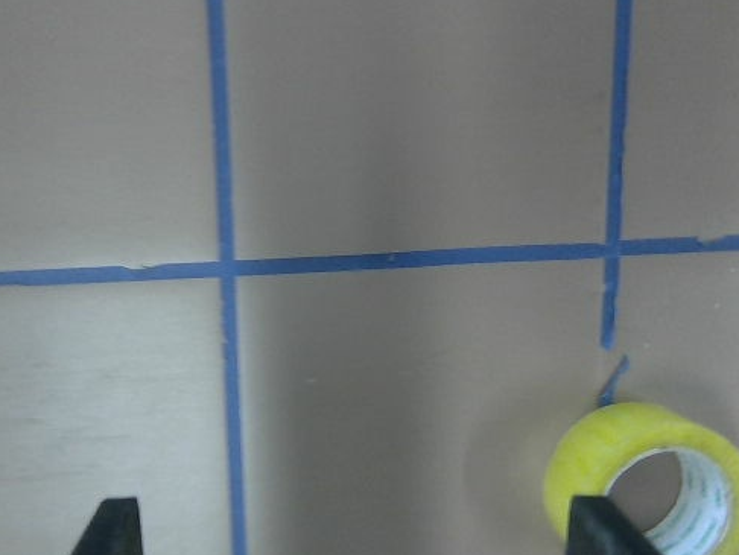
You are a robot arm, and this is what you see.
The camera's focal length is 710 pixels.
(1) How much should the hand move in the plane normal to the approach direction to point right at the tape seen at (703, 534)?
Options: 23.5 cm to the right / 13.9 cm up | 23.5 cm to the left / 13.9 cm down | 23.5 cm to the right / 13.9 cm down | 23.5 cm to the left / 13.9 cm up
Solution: 23.5 cm to the right / 13.9 cm down
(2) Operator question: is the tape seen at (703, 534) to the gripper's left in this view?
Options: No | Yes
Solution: No
